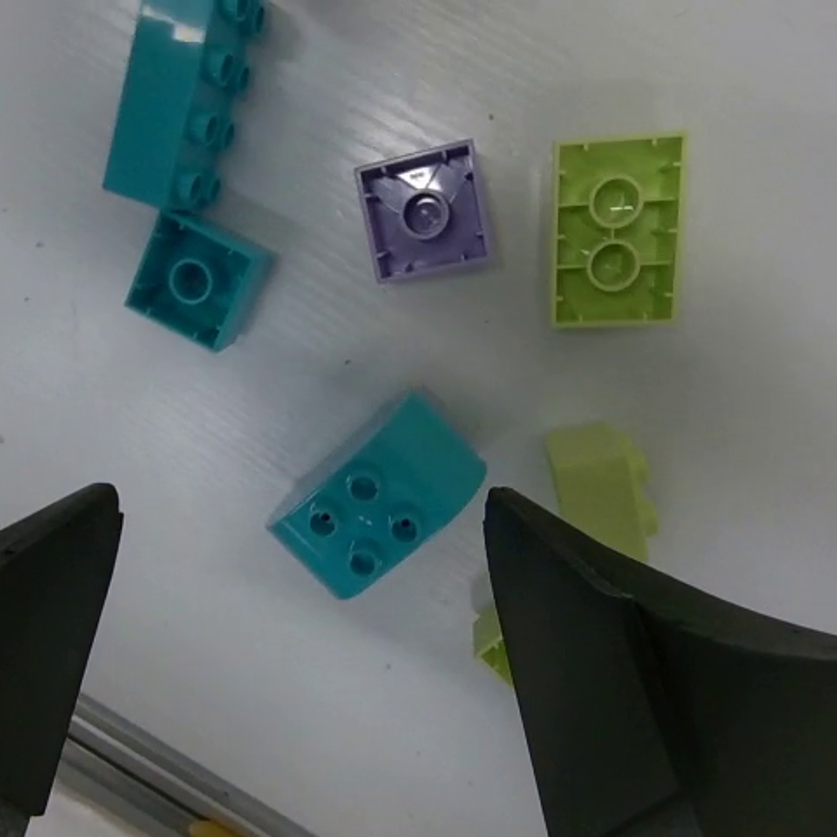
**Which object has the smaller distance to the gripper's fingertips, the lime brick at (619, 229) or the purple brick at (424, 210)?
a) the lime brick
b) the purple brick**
b

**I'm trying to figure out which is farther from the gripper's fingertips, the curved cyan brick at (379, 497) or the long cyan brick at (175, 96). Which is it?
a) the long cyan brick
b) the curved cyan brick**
a

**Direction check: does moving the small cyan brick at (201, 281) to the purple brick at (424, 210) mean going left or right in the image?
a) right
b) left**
a

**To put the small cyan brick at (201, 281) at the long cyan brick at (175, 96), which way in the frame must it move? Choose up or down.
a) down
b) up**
b

